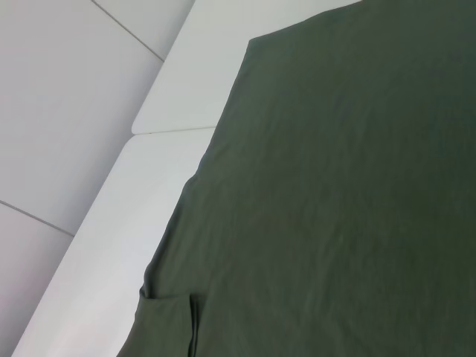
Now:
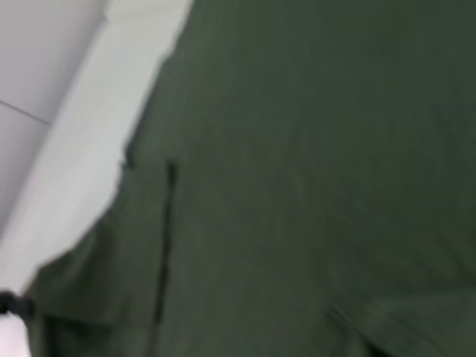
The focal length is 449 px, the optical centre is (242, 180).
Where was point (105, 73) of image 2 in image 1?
[133, 191]
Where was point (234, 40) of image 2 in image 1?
[265, 175]
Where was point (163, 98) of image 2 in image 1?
[190, 225]
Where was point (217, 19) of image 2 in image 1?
[248, 152]
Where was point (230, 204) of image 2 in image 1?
out of view
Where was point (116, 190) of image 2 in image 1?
[134, 322]
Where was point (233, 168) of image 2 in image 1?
[263, 315]
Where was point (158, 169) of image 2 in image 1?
[181, 303]
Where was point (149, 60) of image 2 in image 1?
[177, 183]
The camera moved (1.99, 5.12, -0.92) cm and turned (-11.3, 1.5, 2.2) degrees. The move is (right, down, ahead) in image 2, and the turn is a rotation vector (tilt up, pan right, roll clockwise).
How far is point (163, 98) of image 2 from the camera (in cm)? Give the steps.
Same point in image 1: (190, 225)
Lens distortion: small
Without the rotation = (190, 225) rotated by (11.3, -1.5, -2.2) degrees = (178, 138)
Parallax in y = 138 - 98 = 40 px
Pixels from centre = 138 - 180 = -42 px
Depth = (focal length * move down - pixels from centre * move ahead) / parallax = (449 * 5.12 - (-42) * (-0.92)) / 40 = (2298.88 - 38.64) / 40 = 2260.24 / 40 = 56.5 cm
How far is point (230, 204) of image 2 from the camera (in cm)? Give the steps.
Same point in image 1: out of view, so can't triangulate
Depth by eye ~ 42.7 cm
